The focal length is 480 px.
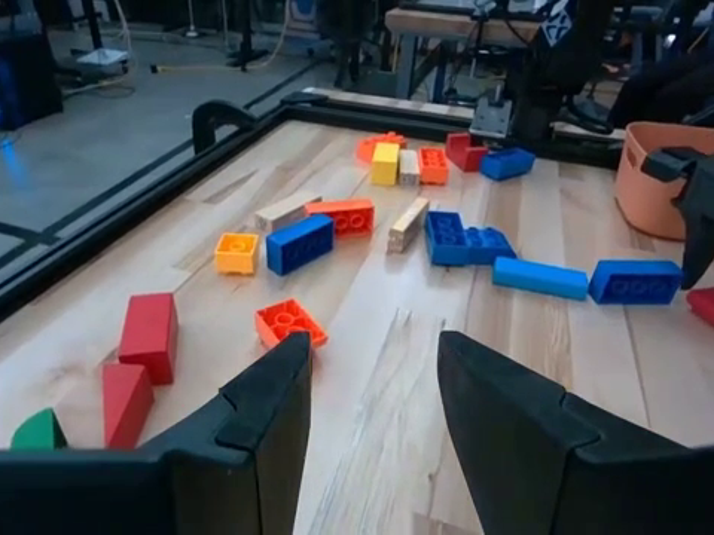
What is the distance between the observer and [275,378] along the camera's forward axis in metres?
0.079

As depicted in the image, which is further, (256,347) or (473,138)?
(473,138)

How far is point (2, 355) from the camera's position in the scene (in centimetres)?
31.8

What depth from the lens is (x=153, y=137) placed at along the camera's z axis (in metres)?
3.085

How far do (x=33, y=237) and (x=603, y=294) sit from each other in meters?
2.320

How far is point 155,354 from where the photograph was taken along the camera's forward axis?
0.961 ft

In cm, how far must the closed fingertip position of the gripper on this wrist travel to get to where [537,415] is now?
4.7

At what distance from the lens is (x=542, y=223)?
52.2cm

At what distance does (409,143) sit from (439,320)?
0.390 meters

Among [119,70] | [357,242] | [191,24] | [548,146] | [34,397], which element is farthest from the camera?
[191,24]

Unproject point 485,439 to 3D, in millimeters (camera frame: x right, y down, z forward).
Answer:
(21, 29, 82)

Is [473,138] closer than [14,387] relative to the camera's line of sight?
No

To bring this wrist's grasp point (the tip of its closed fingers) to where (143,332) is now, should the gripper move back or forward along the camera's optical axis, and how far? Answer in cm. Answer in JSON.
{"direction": "forward", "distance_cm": 19.6}

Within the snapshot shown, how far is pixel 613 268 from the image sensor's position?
1.325 ft

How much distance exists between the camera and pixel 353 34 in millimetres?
4347

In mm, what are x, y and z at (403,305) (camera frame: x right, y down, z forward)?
(37, 31, 392)

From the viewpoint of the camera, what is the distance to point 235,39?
5.063 meters

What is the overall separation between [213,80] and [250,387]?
464.0 centimetres

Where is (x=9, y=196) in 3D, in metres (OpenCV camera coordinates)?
(-1.772, -0.361, 2.336)

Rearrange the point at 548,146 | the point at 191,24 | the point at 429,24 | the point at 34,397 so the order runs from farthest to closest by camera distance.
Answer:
1. the point at 191,24
2. the point at 429,24
3. the point at 548,146
4. the point at 34,397

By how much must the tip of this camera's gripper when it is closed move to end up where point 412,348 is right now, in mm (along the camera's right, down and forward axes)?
(36, 39, 242)

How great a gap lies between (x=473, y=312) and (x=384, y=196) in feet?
0.682

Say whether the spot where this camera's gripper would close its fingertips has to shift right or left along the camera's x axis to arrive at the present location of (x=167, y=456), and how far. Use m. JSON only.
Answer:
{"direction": "left", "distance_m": 0.018}

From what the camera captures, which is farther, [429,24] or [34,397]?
[429,24]

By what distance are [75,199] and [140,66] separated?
2.686m

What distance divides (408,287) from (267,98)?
12.419ft

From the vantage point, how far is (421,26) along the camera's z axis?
1962 millimetres
